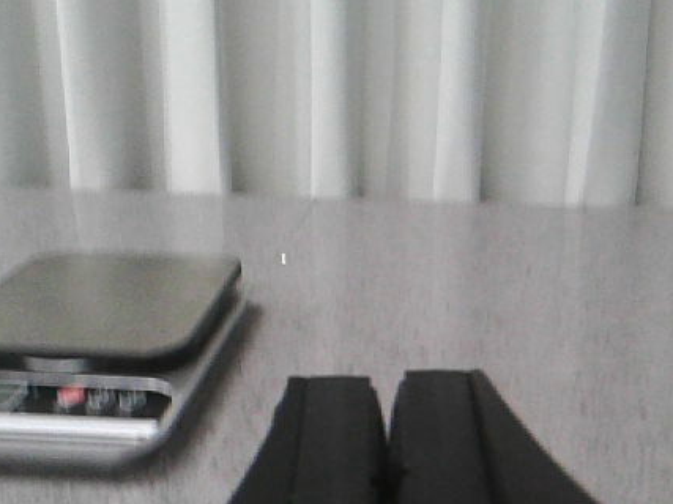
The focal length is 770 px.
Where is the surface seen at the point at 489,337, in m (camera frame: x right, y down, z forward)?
(0.095, 0.053, 0.481)

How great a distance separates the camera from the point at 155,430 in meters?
0.343

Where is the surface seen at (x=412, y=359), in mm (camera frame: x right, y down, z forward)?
(44, 63, 451)

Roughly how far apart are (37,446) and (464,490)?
11.76 inches

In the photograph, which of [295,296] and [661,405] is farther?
[295,296]

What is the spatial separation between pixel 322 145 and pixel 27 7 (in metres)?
0.337

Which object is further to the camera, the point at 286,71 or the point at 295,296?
the point at 286,71

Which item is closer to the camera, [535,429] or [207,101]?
[535,429]

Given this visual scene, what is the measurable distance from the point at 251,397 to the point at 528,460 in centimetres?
33.8

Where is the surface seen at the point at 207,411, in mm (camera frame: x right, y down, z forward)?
(-65, 80, 397)

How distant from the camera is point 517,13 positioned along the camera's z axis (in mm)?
751

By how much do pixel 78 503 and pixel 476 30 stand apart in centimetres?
58.1

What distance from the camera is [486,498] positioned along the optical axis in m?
0.080

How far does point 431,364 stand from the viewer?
0.447 m

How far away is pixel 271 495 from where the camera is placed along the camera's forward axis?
8.0cm

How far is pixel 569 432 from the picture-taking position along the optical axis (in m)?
0.377

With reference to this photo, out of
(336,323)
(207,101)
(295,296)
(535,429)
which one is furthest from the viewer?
(207,101)

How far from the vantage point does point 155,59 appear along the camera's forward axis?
32.53 inches

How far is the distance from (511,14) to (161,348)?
0.530 m

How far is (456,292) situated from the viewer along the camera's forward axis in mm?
554

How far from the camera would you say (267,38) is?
799mm

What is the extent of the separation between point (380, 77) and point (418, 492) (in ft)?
2.413

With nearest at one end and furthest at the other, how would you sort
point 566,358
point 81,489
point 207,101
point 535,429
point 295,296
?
point 81,489
point 535,429
point 566,358
point 295,296
point 207,101
